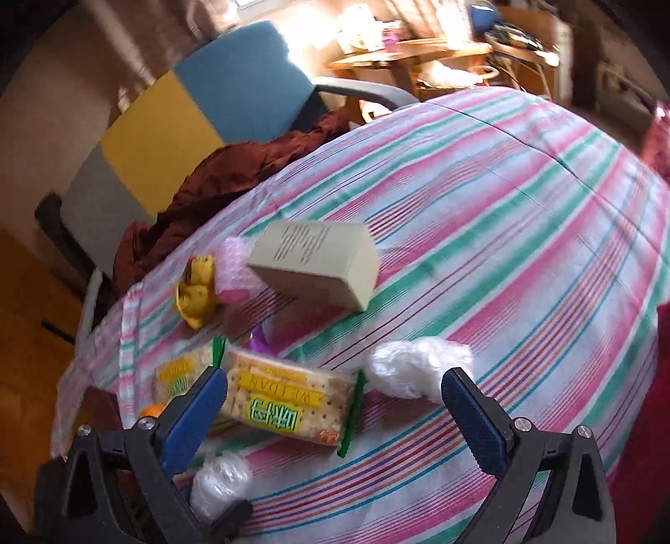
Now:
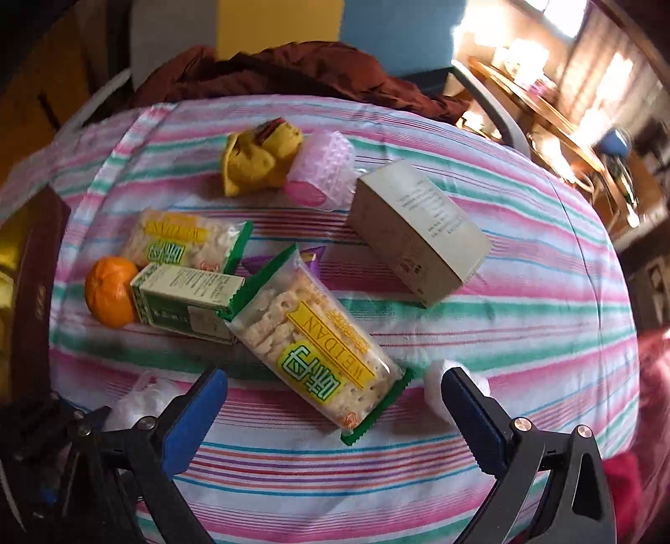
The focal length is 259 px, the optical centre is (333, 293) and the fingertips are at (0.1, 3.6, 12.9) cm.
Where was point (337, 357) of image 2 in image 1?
[283, 394]
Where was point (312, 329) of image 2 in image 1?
[256, 385]
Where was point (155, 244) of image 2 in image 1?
[170, 385]
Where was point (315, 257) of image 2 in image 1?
[254, 335]
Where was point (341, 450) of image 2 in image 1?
[347, 464]
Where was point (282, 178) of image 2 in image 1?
[216, 296]
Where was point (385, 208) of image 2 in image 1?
[269, 271]
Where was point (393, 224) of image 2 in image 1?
[283, 276]
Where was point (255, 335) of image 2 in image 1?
[227, 407]
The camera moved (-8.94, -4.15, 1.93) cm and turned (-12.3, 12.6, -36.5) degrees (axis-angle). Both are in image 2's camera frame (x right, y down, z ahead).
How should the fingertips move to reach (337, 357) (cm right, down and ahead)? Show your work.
Same point in image 1: (283, 394)
Lens distortion: small
Corrected for the turn = (283, 394) rotated by (12.3, -12.6, 36.5) degrees = (191, 275)
Disparity in x = 191 - 337 = -146 px
Pixels from centre = 191 - 333 = -142 px
Depth = (focal length * move right - pixels from centre * move ahead) / disparity = (259 * (-8.94) - (-142) * 1.93) / (-146) = (-2315.46 - (-274.06)) / (-146) = -2041.4 / (-146) = 14.0 cm
Right of the camera = (x - centre x) * depth / focal length = (337 - 333) * 14.0 / 259 = 0.2 cm
Down from the camera = (y - centre y) * depth / focal length = (357 - 293) * 14.0 / 259 = 3.5 cm
From the fingertips = (right, down, depth) - fingertips = (0.2, 3.5, 14.0) - (0.1, 3.6, 12.9) = (0.1, -0.1, 1.1) cm
Between the fingers? maybe
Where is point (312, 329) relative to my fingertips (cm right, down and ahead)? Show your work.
Same point in image 1: (256, 385)
Lens distortion: too large to triangulate
Depth ~ 12.8 cm
Right of the camera = (x - centre x) * depth / focal length = (312 - 333) * 12.8 / 259 = -1.0 cm
Down from the camera = (y - centre y) * depth / focal length = (329 - 293) * 12.8 / 259 = 1.8 cm
From the fingertips = (right, down, depth) - fingertips = (-1.0, 1.8, 12.8) - (0.1, 3.6, 12.9) = (-1.1, -1.8, -0.1) cm
Between the fingers? maybe
